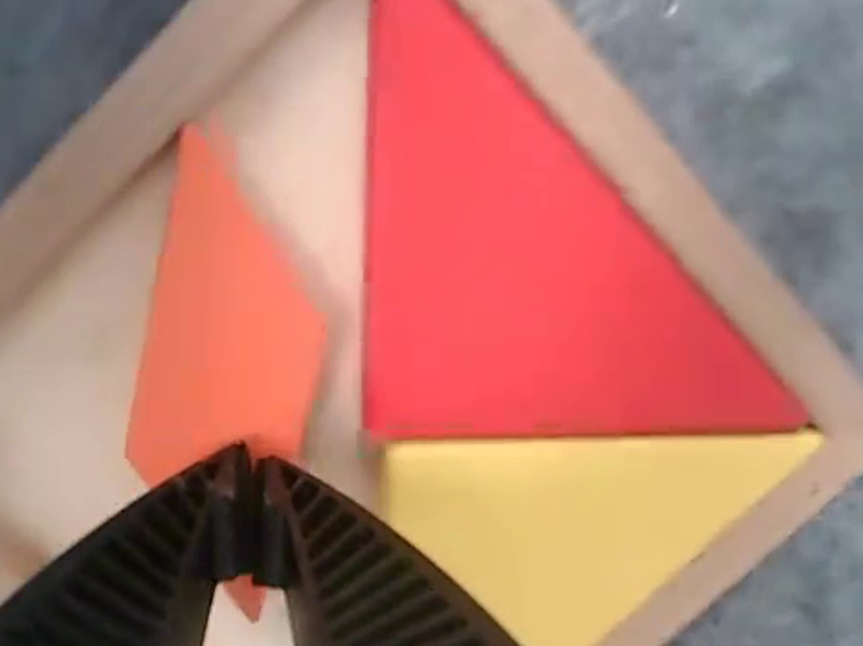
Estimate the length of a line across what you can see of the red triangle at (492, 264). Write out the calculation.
Real size: about 4.4 cm
Endpoints: (366, 373), (600, 172)
Size in the image = sqrt((600 - 366)^2 + (373 - 172)^2) = 308 px
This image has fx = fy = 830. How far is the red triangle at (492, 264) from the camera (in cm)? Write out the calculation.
Distance = focal length * real size / size in the image = 830 * 4.4 / 308 = 11.9 cm
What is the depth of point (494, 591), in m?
0.131
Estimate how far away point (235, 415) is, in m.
0.124
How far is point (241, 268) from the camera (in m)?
0.118
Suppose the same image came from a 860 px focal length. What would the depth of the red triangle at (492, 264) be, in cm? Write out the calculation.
Distance = focal length * real size / size in the image = 860 * 4.4 / 308 = 12.3 cm
